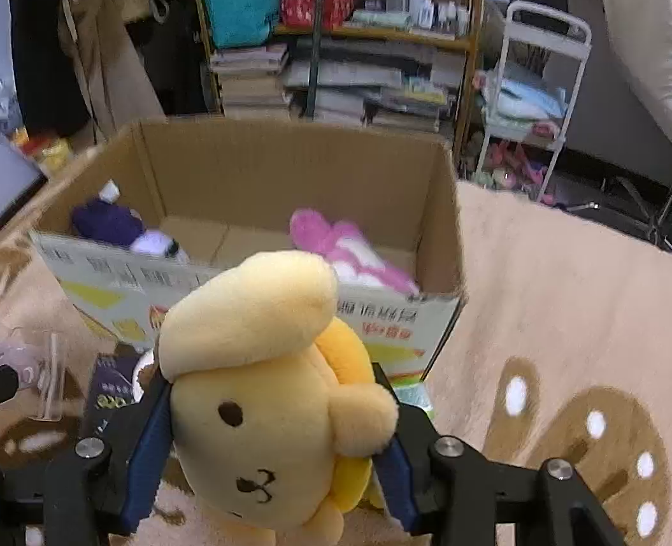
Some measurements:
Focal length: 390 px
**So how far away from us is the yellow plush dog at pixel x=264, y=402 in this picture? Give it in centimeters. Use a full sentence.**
The yellow plush dog at pixel x=264, y=402 lies at roughly 8.2 centimeters from the camera.

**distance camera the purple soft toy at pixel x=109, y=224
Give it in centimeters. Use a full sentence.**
Seen from the camera, the purple soft toy at pixel x=109, y=224 lies at a depth of 22.3 centimeters.

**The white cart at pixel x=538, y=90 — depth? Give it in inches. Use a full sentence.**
The estimated depth of the white cart at pixel x=538, y=90 from the camera is 30.5 inches.

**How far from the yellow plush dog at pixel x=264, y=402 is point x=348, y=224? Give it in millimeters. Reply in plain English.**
Straight-line distance, point x=348, y=224 to the yellow plush dog at pixel x=264, y=402: 248 millimeters.

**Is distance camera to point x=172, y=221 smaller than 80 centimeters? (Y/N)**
Y

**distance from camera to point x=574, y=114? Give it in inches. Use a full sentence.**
Relative to the camera, point x=574, y=114 sits at a depth of 42.1 inches.

